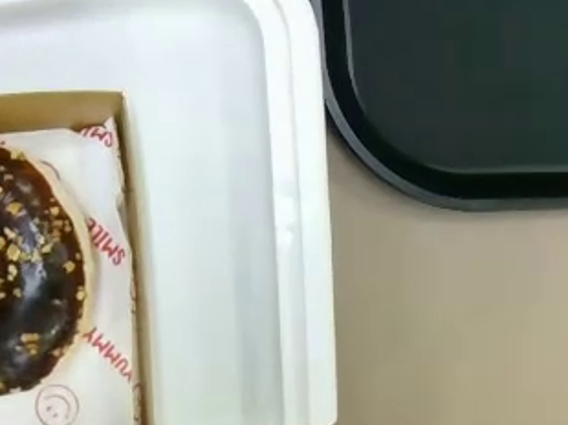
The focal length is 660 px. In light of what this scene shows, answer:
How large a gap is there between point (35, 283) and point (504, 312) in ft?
0.591

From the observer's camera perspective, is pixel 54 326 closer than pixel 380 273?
Yes

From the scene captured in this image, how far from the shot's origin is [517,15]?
253 millimetres

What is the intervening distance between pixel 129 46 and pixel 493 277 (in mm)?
167

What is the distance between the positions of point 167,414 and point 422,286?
0.366 feet

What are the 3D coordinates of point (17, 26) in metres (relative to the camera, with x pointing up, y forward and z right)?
(0.073, 0.233, -0.100)

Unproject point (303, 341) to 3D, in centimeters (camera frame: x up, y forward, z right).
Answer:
(-4.5, 23.0, 0.7)

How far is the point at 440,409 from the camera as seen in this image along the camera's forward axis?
259mm

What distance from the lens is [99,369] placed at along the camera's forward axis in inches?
9.47

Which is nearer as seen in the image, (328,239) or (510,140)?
(328,239)

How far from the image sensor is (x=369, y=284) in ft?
0.836

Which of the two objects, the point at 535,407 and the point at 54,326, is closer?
the point at 54,326

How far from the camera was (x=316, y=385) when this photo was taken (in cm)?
22.8

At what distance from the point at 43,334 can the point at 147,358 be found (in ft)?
0.145

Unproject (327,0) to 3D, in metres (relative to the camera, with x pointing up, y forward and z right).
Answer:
(0.081, 0.246, 0.018)

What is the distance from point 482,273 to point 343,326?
0.060 meters

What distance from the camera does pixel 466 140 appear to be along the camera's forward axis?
254 mm

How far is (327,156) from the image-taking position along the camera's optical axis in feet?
0.746

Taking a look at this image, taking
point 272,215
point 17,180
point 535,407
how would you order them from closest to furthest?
point 17,180, point 272,215, point 535,407

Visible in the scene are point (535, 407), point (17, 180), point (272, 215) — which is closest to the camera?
point (17, 180)

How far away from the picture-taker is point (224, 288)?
0.804ft

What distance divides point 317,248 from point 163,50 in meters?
0.092

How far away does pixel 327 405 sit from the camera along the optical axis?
228 millimetres
